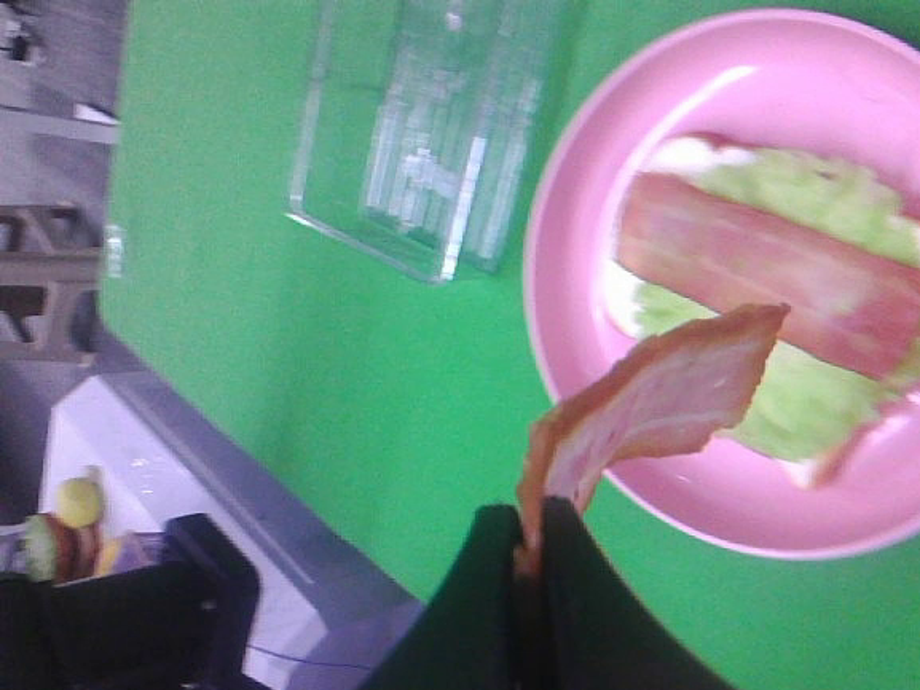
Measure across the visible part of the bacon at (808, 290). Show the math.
Actual size ~ 12.6 cm
Endpoints: (621, 219), (918, 332)
Apparent size = sqrt((918 - 621)**2 + (332 - 219)**2) = 318 px
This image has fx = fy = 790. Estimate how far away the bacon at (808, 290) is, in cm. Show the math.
Distance from the camera = focal length * actual size / apparent size = 790 * 12.6 / 318 = 31.3 cm
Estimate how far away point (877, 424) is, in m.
0.305
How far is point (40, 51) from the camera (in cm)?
242.2
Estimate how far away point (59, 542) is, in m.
1.234
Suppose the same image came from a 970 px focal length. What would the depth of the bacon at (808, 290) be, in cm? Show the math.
Distance from the camera = focal length * actual size / apparent size = 970 * 12.6 / 318 = 38.4 cm
